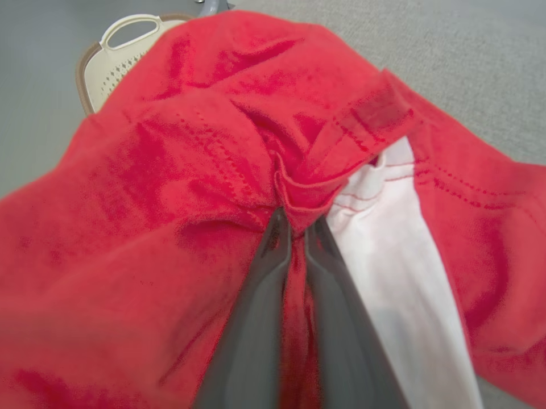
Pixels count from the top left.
[request] Tell me which of the surface at (420, 24) and the surface at (473, 112) sits nearer to the lens.
[reply] the surface at (473, 112)
[request] I'd like the distance from the camera to the surface at (391, 23). Round it. Spell it out.
[reply] sixteen centimetres
[request] How far into the scene is the surface at (500, 99), counting from the camera? Round it. Spell it out.
[reply] twelve centimetres
[request] Is distance camera to the surface at (503, 80) smaller than 31 centimetres? Answer yes or no.
[reply] yes
[request] Report the point-to-point distance between the surface at (527, 35) and the surface at (503, 80). Round it. Spell it out.
[reply] five centimetres
